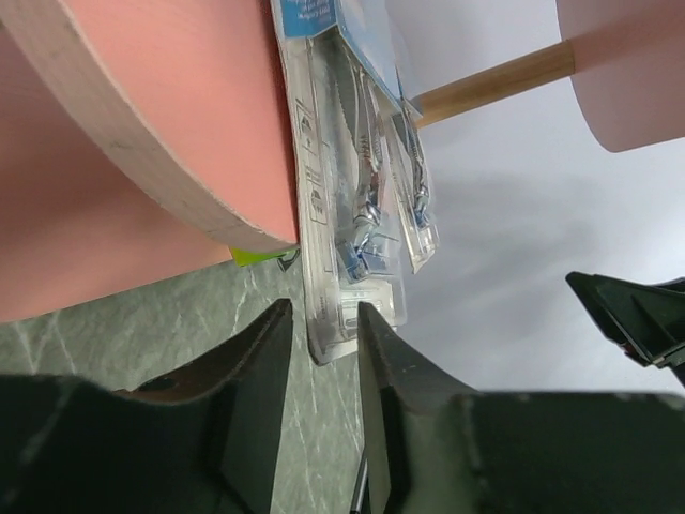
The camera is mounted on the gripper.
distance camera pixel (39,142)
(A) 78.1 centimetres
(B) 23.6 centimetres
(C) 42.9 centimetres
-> (B) 23.6 centimetres
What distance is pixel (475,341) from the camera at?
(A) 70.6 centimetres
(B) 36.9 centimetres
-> (A) 70.6 centimetres
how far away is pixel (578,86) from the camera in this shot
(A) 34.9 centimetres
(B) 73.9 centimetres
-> (A) 34.9 centimetres
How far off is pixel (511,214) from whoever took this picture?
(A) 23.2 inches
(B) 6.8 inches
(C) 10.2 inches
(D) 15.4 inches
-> (A) 23.2 inches
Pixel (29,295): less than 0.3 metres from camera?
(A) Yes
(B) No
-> (A) Yes
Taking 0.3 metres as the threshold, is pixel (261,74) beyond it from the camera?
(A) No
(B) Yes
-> (A) No
